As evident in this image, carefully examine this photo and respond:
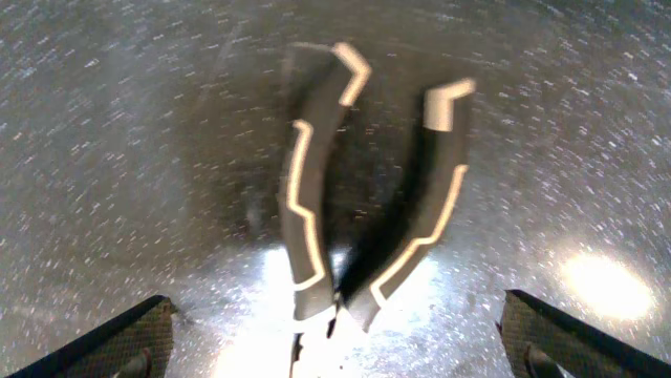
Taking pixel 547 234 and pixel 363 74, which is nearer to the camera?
pixel 363 74

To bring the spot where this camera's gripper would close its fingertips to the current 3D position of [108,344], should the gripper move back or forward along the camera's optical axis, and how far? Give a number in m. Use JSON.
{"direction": "back", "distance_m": 0.024}

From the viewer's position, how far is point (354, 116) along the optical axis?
11.7 cm

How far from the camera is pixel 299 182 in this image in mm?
107

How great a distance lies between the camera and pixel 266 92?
0.114m

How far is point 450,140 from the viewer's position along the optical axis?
109 millimetres

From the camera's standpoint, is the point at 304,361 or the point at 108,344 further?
the point at 304,361

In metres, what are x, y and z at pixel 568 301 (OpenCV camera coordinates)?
(0.101, 0.047, 0.141)

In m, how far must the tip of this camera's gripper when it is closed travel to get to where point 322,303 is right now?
0.024

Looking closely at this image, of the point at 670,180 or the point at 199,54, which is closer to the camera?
the point at 199,54

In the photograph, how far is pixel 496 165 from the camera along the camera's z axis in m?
0.125

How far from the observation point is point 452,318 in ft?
0.458

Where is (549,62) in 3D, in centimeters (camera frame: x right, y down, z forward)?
(7.7, -4.4, 11.7)

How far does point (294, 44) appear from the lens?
110 mm

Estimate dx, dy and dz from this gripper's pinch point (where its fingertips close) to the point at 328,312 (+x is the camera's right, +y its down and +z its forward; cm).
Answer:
(0.0, 0.8, 2.5)

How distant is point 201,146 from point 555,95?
12.6cm

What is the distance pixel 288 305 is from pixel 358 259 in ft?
0.107

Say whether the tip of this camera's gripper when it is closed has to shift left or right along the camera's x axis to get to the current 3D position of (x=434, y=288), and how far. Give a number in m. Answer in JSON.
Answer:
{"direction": "right", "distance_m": 0.042}

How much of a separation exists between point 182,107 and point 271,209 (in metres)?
0.045

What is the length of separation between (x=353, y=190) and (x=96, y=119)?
90 mm

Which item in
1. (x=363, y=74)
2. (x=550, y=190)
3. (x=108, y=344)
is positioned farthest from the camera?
(x=550, y=190)

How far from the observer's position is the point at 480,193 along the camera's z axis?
0.127 m

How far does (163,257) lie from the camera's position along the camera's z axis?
0.410 ft

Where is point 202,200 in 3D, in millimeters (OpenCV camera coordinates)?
(-45, 4, 121)

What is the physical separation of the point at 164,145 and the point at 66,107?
0.033 metres

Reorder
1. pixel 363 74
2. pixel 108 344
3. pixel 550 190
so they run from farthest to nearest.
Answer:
pixel 550 190 > pixel 363 74 > pixel 108 344

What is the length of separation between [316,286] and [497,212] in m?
0.074
